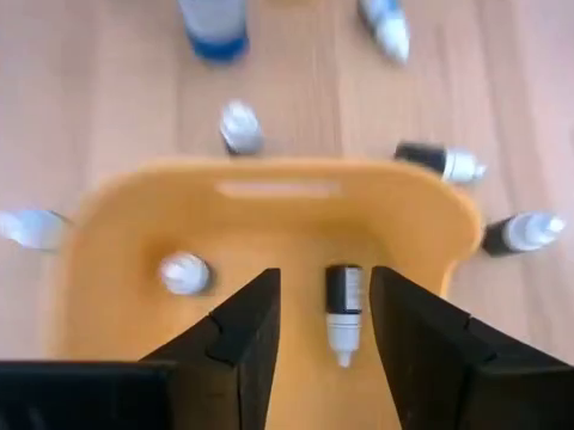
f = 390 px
gripper pushed 0.03m where it points... still short of the small white-capped bottle @ (525, 232)? Write 1 for yes and 0 for no.
Answer: 1
Tell me whether the small white-capped bottle @ (525, 232) is left or right of the end effector.
Answer: right
How far forward, along the gripper's axis, is the yellow tray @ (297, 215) from the tips of the jaws? [m] No need to be exact.
Answer: 0.09
From the jaws, how far left or right is the blue-capped bottle @ (214, 17)? [m] No need to be exact.
Answer: left by 0.05
What lateral offset do the fingertips have to make up to be aligned with the yellow tray? [m] No need to be exact.
Answer: left by 0.01
Along the gripper's pointing direction, how far is the fingertip plane from the blue-capped bottle @ (214, 17)? [m] No need to be exact.
Answer: 0.12
If I want the jaws centered on the blue-capped bottle @ (214, 17) vertically in the wrist view, how far up or down do I go? [m] No need to be exact.
Answer: up by 0.09
